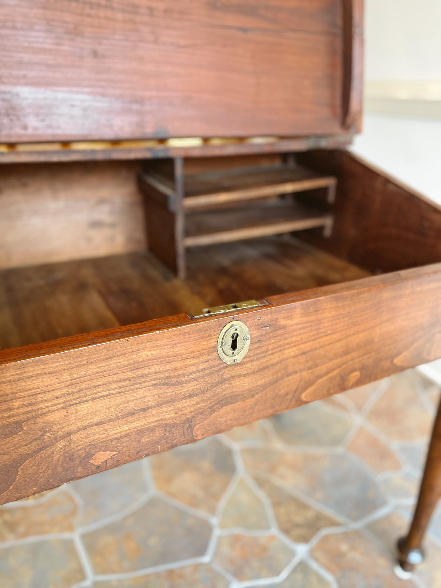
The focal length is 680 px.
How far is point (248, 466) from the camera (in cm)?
133.7
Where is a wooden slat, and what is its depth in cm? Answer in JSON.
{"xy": [249, 185], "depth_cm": 106.6}
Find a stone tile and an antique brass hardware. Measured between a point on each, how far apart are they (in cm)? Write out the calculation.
Stone tile: at (322, 479), depth ~ 129.7 cm
Antique brass hardware: at (228, 308), depth ~ 73.8 cm
Difference in the image plane ~ 38.7 cm
Depth difference = 129.7 - 73.8 = 55.9 cm
Total distance = sqrt(difference in the image plane**2 + depth difference**2) = sqrt(38.7**2 + 55.9**2) = 68.0 cm
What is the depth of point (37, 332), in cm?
87.9
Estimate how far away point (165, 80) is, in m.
0.90
